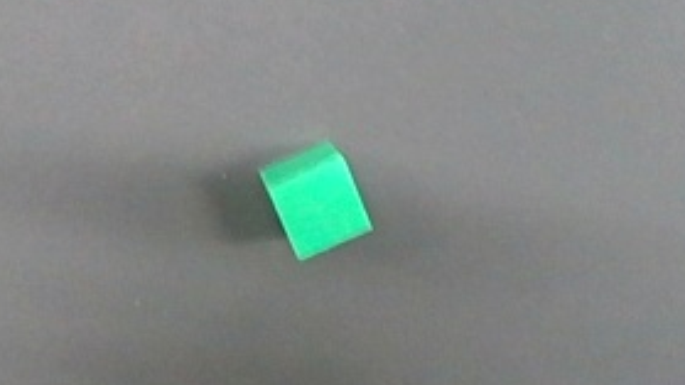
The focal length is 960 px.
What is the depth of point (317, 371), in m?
0.469
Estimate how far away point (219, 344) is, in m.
0.460
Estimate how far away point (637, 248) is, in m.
0.465
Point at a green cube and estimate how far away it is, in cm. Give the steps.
Pixel: (310, 185)
Endpoints: (280, 215), (354, 183)
Apparent span = √((354 - 280)² + (215 - 183)²) = 81 px
Actual span ≈ 3.5 cm
Distance = focal length · actual span / apparent span = 960 · 3.5 / 81 = 41.5 cm
